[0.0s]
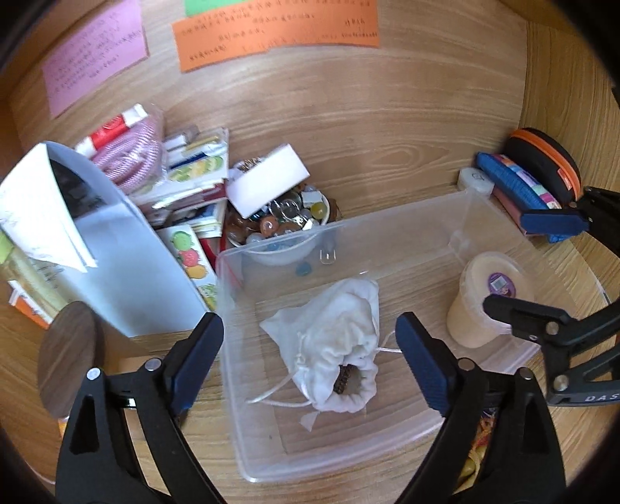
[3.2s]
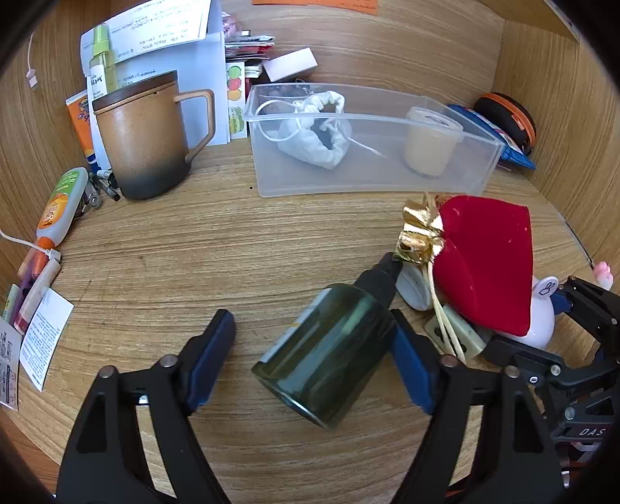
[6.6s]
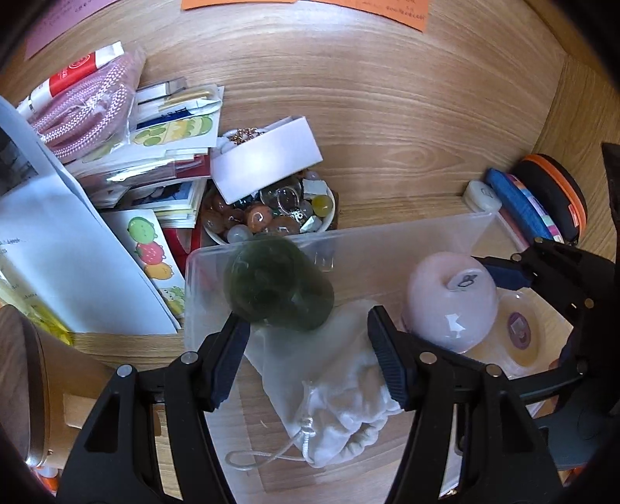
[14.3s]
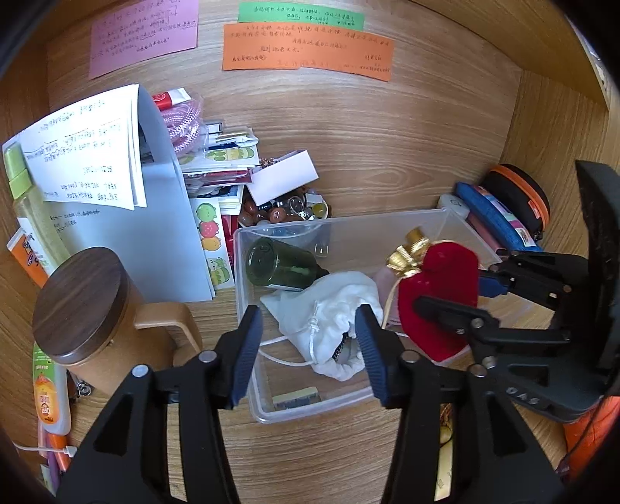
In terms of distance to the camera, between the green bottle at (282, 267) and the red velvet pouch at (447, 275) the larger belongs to the green bottle.
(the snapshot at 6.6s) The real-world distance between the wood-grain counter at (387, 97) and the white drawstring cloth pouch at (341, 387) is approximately 237 mm.
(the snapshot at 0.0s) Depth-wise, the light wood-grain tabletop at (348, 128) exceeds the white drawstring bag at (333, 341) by 124 mm.
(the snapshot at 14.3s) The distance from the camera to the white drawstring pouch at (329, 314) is 156 mm.
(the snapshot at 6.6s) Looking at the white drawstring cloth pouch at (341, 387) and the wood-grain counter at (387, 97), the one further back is the wood-grain counter.
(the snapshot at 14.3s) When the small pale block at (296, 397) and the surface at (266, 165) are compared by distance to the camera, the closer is the small pale block at (296, 397).
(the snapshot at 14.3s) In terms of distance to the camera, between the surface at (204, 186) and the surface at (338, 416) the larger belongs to the surface at (204, 186).
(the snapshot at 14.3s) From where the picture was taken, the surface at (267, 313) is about 228 mm away.
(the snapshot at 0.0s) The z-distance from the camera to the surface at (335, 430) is 142 mm.
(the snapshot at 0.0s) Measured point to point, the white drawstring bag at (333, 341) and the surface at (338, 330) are 7 mm apart.
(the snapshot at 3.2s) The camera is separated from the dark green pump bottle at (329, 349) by 79 mm.
